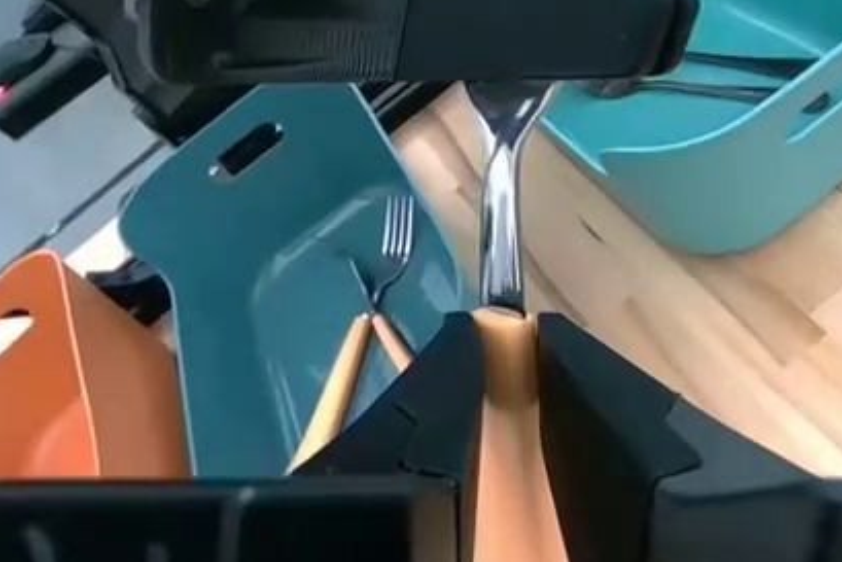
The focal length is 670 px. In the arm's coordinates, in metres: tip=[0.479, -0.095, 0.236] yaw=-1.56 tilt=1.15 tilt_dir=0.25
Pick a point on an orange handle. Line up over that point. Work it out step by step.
Orange handle: pixel (505, 390)
Going straight down, the gripper lands at: (515, 336)
Offset right in the picture ~ -0.001 m
Offset up in the picture ~ -0.012 m
Picture right, in the arm's axes = (cos(yaw), sin(yaw)) = (cos(-1.56), sin(-1.56)) = (0.011, -1.000)
Picture up, in the arm's axes = (-sin(yaw), cos(yaw)) = (1.000, 0.011)
Move = offset right * picture right + offset up * picture up = -0.001 * (0.011, -1.000) + (-0.012) * (1.000, 0.011) = (-0.012, 0.001) m
Target = tip + move = (0.479, -0.095) + (-0.012, 0.001) = (0.467, -0.094) m
Distance to move = sqrt((-0.012)**2 + 0.001**2) = 0.012 m
Already lined up (within 0.02 m)? 0.012 < 0.02, so yes
